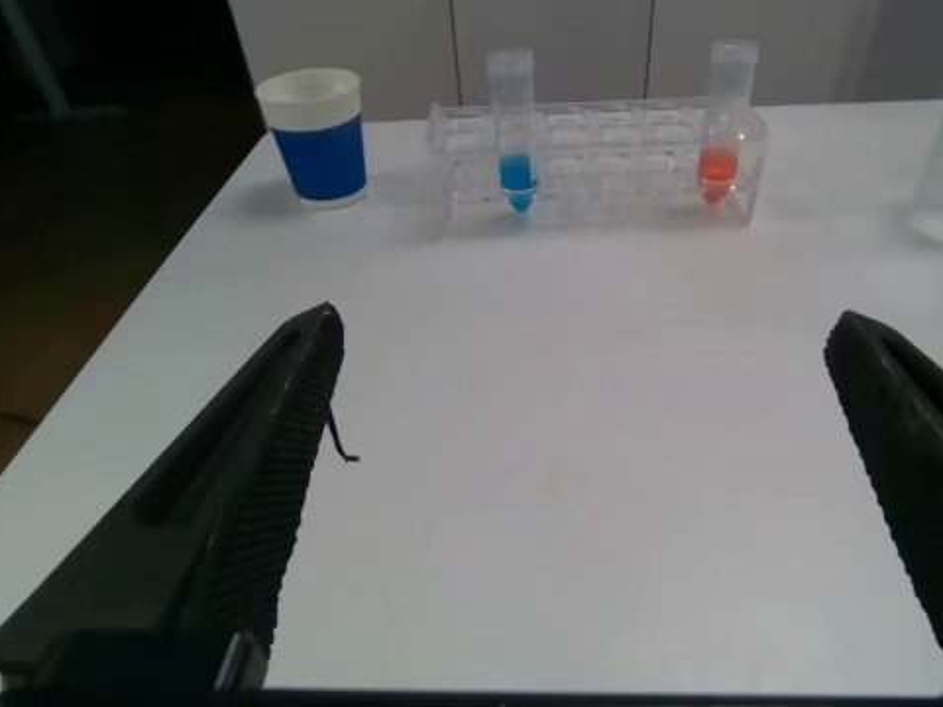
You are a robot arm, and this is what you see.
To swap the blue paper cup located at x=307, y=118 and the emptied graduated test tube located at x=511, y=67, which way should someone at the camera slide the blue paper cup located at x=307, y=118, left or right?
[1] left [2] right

2

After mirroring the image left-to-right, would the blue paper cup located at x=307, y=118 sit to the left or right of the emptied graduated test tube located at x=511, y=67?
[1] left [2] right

2

